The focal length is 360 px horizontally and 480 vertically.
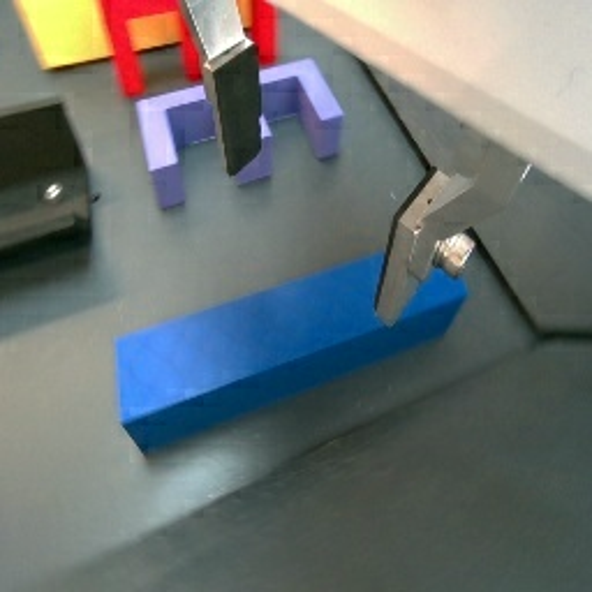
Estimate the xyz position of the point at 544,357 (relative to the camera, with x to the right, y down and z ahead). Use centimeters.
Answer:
(15.7, 2.9, 22.1)

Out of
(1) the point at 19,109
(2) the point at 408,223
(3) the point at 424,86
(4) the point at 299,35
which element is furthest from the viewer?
(4) the point at 299,35

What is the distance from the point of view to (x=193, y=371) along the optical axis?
0.185m

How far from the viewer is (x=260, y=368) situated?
7.38 inches

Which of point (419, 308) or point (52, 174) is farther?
point (52, 174)

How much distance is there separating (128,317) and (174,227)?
6.4 cm

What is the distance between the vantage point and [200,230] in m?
0.275

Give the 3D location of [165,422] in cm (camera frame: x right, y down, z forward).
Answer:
(-6.4, 4.9, 18.7)

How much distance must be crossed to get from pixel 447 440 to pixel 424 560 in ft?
0.199

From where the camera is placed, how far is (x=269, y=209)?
0.942ft

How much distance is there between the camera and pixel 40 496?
192mm

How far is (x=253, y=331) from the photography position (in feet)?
0.646

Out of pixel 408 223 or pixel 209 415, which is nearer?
pixel 408 223

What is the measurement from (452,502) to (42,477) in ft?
0.682

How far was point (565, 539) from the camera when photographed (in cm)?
12.4

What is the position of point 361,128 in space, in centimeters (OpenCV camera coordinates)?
(6.8, -11.7, 33.6)

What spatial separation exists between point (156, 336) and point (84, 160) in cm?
17.0

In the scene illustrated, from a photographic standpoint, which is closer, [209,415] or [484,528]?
[484,528]

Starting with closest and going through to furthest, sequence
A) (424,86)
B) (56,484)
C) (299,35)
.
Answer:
(424,86) < (56,484) < (299,35)

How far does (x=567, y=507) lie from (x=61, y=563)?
22.6 cm

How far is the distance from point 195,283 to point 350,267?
0.109m

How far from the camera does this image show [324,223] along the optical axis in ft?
0.930

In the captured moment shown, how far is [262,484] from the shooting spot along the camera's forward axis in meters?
0.186
